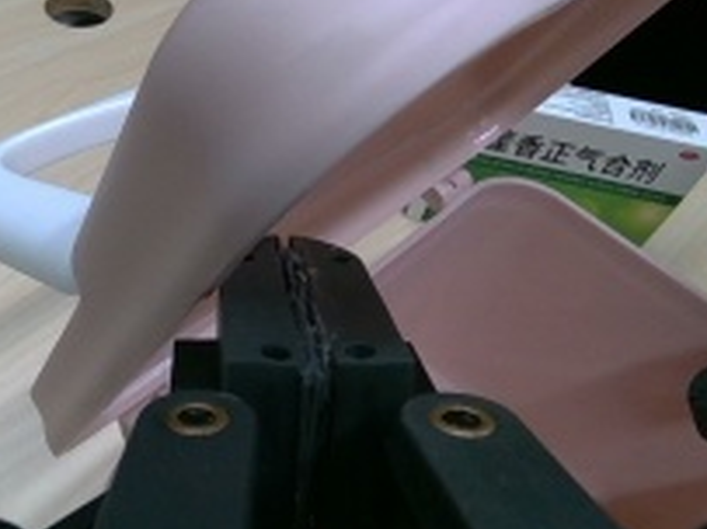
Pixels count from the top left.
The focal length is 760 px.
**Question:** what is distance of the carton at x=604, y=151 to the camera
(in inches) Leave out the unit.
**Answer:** 16.7

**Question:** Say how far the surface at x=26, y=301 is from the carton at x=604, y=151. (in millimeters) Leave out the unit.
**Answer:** 310

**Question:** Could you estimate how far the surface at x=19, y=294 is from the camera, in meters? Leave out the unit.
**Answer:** 0.359

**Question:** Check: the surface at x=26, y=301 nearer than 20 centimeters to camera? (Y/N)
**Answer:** N

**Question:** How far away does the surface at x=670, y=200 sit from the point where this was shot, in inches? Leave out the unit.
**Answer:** 17.7

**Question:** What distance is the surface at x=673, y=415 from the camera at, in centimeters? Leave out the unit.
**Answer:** 31.8

